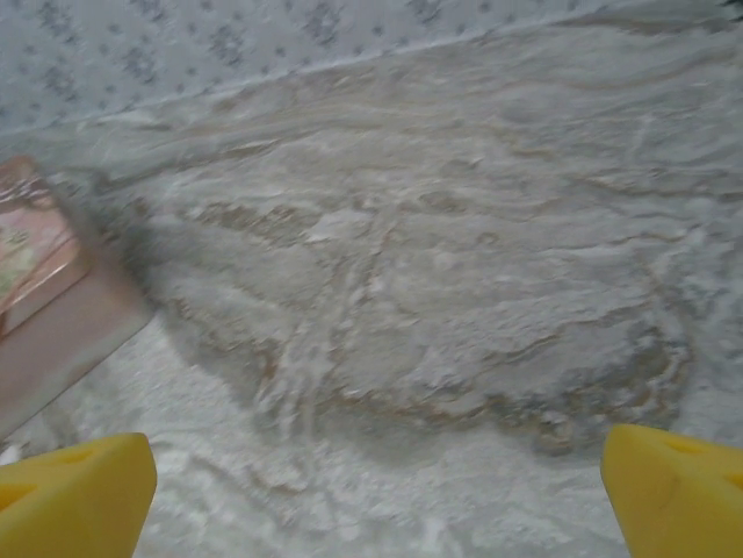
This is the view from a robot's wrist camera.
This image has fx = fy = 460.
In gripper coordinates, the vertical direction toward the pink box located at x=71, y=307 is down.
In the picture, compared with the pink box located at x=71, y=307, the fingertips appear lower.
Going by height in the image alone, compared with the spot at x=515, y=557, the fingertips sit higher.
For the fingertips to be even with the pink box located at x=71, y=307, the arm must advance 200 millimeters.
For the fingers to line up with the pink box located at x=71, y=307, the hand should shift 206 millimeters left.
